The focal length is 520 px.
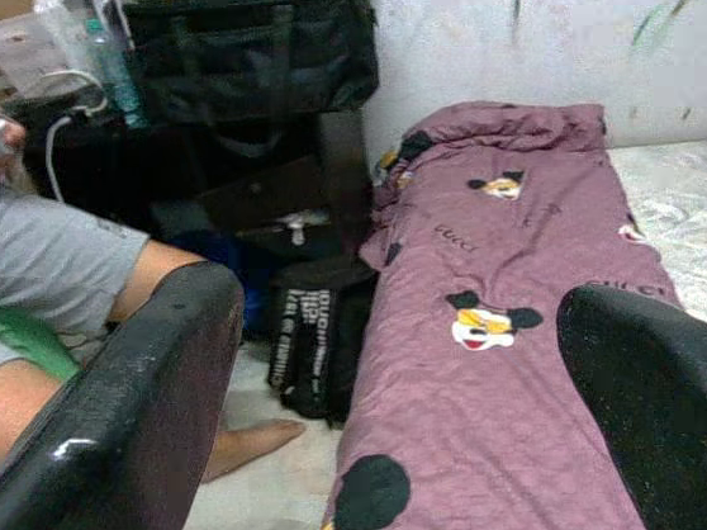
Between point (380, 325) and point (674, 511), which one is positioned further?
point (380, 325)

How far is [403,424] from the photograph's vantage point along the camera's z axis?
59.3 centimetres

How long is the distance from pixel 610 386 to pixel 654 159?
1305 mm

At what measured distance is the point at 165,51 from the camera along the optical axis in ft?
3.18

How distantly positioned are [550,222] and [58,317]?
837 millimetres

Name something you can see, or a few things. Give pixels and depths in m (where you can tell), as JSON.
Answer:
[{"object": "dark cabinet", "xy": [219, 156]}, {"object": "bottle", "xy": [113, 79], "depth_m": 1.145}, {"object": "large black duffel", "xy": [251, 34], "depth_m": 0.924}]

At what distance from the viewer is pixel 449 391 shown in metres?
0.62

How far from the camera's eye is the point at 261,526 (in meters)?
0.99

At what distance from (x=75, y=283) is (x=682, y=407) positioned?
875 mm

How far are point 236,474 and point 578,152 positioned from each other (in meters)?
1.05

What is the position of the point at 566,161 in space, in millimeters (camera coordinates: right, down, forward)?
(480, -232, 1138)

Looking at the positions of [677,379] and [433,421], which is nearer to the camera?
[677,379]

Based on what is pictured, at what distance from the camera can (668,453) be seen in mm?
70

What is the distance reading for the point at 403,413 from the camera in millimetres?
607

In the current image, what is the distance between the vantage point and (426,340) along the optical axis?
71.9 cm

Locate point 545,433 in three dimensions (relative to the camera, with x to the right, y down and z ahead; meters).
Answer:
(0.206, 0.180, 0.543)

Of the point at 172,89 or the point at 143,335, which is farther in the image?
the point at 172,89

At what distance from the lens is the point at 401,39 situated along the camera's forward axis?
4.148 feet
